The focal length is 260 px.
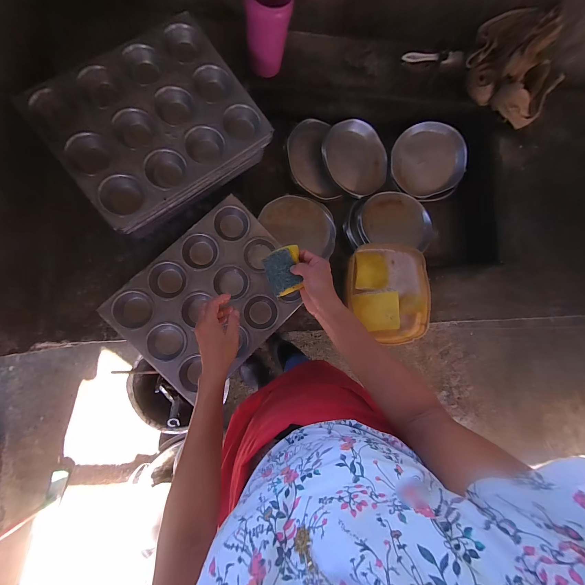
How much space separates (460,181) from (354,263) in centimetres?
46.4

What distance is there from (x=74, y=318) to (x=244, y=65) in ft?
2.116

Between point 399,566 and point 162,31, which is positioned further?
point 162,31

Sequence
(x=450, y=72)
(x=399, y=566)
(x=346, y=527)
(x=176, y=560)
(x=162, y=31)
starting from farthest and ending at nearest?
1. (x=450, y=72)
2. (x=162, y=31)
3. (x=176, y=560)
4. (x=346, y=527)
5. (x=399, y=566)

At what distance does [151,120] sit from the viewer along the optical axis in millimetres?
454

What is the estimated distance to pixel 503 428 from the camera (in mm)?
1464

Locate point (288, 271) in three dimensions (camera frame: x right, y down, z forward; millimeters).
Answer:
(-7, -35, 434)

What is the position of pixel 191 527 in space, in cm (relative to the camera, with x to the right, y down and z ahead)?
(-12.0, 28.0, 31.0)

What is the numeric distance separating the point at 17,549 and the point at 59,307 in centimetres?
152.8

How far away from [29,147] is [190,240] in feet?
0.918

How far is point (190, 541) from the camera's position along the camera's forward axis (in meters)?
0.304

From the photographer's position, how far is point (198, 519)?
1.029 ft

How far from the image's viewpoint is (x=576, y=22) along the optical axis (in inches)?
24.68

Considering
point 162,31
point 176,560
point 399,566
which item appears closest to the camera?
point 399,566

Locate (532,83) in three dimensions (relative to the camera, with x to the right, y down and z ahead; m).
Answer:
(0.609, -0.532, 0.659)

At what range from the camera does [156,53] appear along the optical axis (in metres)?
0.461

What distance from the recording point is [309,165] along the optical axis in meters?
0.683

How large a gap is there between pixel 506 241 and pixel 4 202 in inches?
40.79

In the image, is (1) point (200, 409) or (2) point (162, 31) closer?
(1) point (200, 409)

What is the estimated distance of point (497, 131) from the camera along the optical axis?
0.680 meters

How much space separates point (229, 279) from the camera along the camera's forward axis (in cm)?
54.7

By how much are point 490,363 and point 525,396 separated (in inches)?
12.98

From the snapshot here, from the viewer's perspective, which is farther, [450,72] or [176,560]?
[450,72]
